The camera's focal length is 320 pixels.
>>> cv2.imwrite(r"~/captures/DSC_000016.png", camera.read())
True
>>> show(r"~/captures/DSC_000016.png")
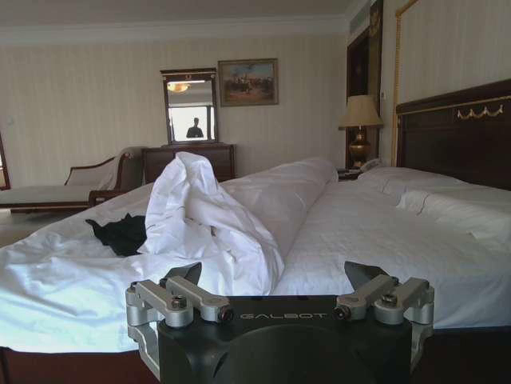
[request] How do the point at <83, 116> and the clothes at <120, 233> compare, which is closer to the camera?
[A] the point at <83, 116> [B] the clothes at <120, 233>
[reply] [B]
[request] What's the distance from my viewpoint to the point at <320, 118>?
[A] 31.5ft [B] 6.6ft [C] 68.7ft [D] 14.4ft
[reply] [D]
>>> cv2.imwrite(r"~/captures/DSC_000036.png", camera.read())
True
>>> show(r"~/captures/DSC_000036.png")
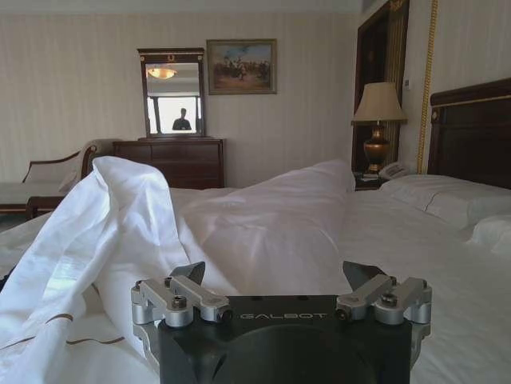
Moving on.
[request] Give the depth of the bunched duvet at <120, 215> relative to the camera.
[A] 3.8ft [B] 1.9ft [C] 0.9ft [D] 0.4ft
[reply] [B]
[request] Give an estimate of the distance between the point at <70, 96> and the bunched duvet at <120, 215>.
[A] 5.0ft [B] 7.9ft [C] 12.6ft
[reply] [C]
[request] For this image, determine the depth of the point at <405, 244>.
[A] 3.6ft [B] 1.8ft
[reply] [A]
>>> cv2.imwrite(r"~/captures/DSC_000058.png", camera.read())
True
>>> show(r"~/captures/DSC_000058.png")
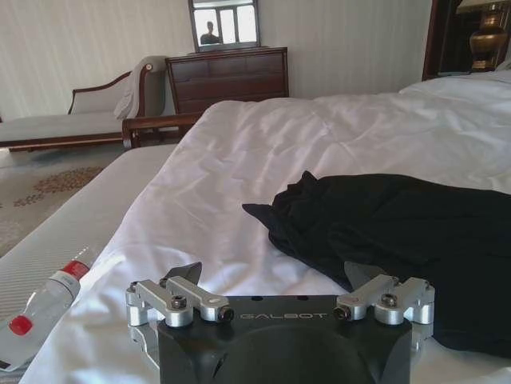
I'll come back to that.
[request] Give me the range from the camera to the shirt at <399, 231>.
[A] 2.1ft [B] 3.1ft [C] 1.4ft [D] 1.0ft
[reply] [C]
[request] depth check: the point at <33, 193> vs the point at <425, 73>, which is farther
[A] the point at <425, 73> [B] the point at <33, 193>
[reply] [A]
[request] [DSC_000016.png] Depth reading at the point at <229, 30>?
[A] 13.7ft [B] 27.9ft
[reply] [A]
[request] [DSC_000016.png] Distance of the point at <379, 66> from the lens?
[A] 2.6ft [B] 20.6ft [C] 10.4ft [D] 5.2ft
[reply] [C]
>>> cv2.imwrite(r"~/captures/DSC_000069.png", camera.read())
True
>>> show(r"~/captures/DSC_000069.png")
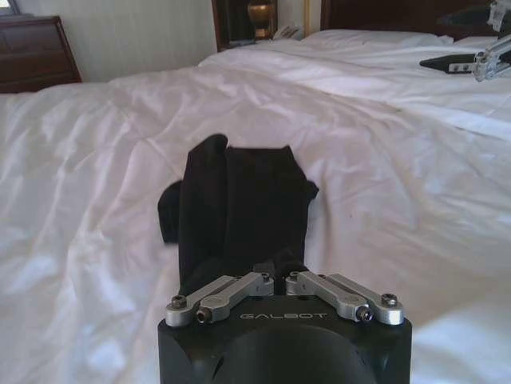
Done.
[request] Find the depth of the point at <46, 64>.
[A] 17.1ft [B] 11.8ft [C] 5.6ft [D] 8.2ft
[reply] [D]
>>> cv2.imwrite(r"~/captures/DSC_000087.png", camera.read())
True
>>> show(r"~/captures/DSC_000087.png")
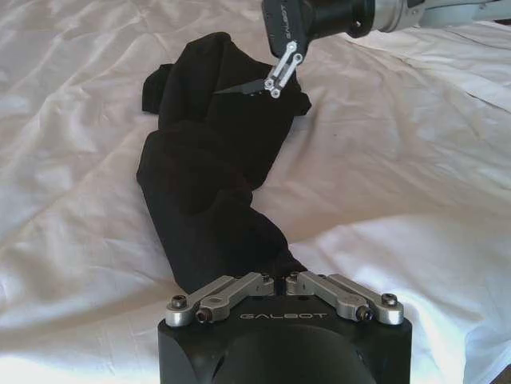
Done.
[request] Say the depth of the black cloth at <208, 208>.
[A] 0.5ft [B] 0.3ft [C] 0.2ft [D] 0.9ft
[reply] [D]
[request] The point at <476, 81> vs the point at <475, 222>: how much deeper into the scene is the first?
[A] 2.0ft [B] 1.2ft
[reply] [B]
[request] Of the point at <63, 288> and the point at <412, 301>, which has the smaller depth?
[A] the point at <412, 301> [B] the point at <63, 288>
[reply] [B]
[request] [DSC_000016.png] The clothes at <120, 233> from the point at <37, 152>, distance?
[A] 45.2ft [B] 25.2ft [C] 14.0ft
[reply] [C]
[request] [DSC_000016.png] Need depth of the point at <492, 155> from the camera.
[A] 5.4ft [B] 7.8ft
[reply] [A]
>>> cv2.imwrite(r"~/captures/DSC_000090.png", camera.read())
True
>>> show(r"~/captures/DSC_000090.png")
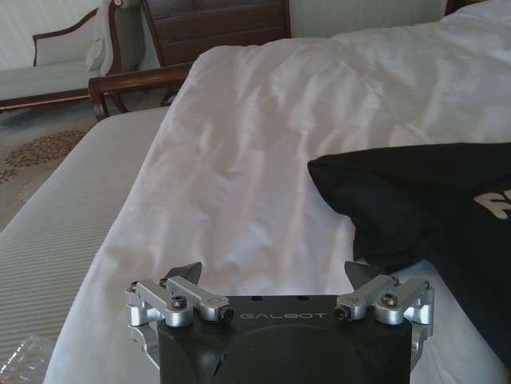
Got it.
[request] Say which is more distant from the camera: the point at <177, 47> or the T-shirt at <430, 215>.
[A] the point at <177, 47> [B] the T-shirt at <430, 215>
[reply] [A]
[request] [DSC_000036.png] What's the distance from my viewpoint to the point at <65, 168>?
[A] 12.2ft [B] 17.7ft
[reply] [A]
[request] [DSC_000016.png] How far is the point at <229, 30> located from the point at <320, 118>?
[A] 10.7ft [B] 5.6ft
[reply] [B]
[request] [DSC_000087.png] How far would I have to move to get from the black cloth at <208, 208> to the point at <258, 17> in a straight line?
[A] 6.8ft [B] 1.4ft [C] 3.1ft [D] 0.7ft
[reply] [C]
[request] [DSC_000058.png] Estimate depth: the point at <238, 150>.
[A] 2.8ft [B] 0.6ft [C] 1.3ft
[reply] [A]
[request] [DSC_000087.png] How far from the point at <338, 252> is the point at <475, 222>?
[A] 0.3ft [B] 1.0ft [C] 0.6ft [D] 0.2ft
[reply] [C]
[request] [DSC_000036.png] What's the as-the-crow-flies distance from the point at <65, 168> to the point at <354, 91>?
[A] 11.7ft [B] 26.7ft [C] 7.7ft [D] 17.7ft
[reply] [A]
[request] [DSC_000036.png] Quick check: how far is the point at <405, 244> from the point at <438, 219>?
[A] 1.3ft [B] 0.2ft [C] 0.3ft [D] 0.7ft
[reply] [A]
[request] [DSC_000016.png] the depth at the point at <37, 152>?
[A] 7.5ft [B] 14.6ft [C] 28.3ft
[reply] [B]
